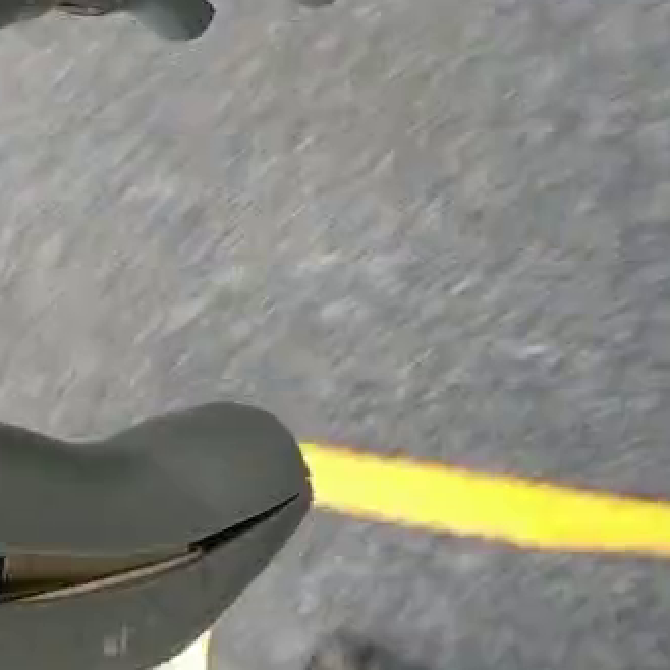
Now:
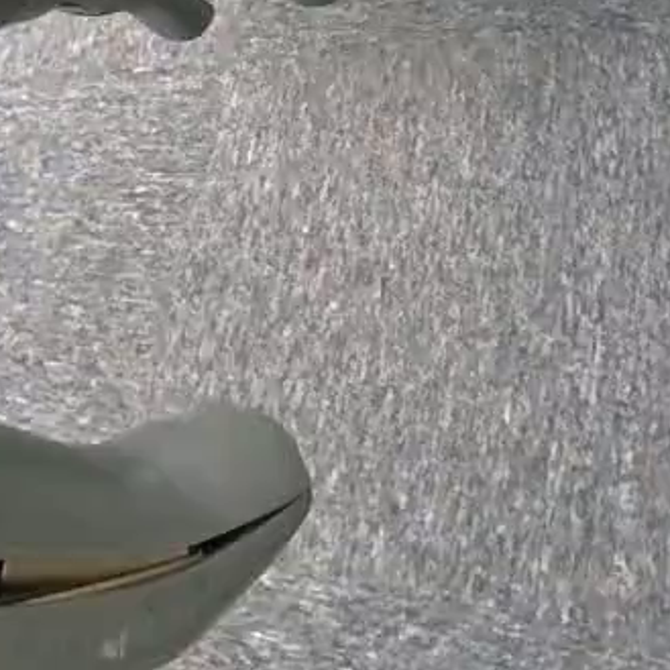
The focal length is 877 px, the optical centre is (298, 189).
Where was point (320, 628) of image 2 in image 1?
[385, 291]
